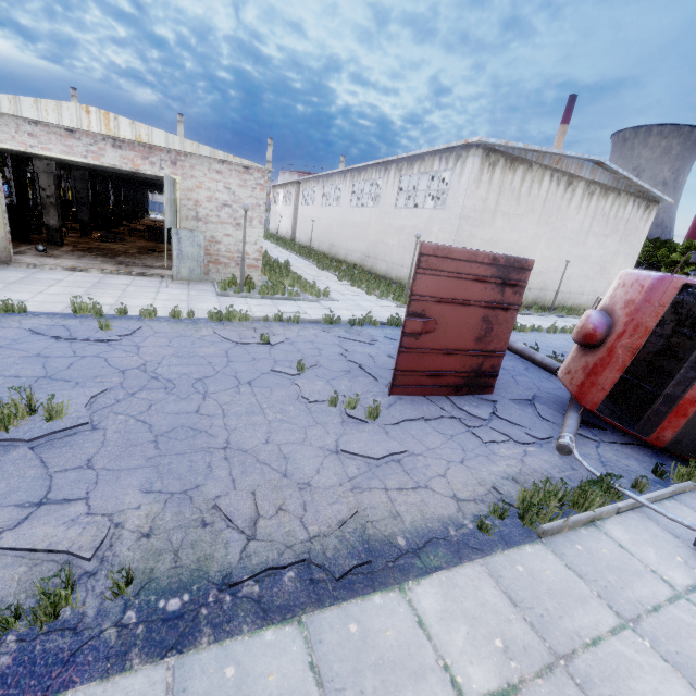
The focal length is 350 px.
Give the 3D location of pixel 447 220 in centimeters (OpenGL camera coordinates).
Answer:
(542, 697, -1897)

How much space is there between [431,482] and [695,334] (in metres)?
6.13

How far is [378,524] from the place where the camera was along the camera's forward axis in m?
4.06

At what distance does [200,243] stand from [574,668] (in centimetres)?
1534

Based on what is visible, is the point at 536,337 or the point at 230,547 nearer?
the point at 230,547

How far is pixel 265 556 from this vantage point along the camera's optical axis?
11.3 ft

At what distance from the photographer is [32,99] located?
11.5 m

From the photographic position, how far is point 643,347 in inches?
315

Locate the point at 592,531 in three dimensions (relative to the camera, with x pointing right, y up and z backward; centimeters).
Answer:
(314, -236, -448)

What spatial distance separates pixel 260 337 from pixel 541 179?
1880 centimetres

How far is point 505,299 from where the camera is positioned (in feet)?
23.6

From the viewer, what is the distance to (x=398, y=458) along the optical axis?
5.32 m

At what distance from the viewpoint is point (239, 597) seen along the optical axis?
306 cm

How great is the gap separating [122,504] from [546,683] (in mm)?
4291

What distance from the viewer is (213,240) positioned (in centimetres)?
1522

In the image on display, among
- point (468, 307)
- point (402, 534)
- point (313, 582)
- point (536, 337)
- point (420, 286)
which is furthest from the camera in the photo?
point (536, 337)

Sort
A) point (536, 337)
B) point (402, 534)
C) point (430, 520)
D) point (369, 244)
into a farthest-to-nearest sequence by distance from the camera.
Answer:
point (369, 244) > point (536, 337) > point (430, 520) > point (402, 534)

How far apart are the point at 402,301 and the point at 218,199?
31.1 feet

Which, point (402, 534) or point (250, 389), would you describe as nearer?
point (402, 534)

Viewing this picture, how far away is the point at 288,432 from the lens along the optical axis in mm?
5535

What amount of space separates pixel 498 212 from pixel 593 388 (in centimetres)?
1497

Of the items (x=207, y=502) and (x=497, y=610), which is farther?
(x=207, y=502)

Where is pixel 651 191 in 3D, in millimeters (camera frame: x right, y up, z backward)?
(19461, 9992, -22281)
